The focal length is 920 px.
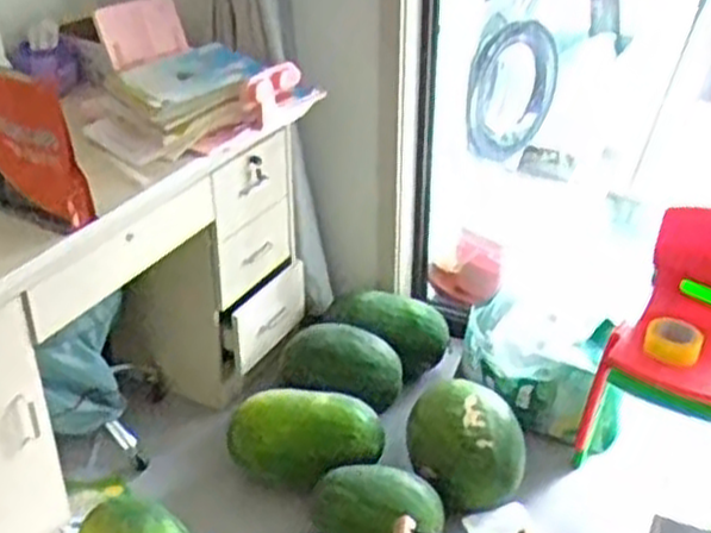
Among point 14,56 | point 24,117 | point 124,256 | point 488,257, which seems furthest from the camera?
point 488,257

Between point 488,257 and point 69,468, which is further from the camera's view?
point 488,257

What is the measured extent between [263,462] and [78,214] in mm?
787

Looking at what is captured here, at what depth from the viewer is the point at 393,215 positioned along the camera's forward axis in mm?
2491

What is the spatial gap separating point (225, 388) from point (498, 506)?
28.30 inches

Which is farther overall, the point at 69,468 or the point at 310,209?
the point at 310,209

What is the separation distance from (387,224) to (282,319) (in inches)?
15.23

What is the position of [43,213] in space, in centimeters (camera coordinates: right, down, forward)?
(-52.5, -9.0, 158.2)

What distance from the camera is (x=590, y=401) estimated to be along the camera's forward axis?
7.071ft

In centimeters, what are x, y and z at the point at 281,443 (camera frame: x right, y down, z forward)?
(-16.3, 39.3, 206.2)

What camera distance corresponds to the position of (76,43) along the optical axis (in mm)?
2160

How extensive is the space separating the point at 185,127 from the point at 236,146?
15.5cm

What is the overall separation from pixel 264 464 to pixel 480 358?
1.844 feet

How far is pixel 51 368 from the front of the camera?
2.01 m

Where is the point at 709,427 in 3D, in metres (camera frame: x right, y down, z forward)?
(0.792, 0.362, 2.028)

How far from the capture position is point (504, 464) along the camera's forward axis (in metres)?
2.02

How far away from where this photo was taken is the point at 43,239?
154.0cm

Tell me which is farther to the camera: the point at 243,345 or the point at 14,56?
the point at 243,345

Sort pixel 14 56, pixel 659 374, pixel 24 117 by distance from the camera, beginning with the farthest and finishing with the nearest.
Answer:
pixel 659 374, pixel 14 56, pixel 24 117

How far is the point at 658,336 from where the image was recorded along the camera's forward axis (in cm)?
216.0

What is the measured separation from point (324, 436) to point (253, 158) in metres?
0.64

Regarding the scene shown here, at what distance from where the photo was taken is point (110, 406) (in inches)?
80.49

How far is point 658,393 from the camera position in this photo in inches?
80.14
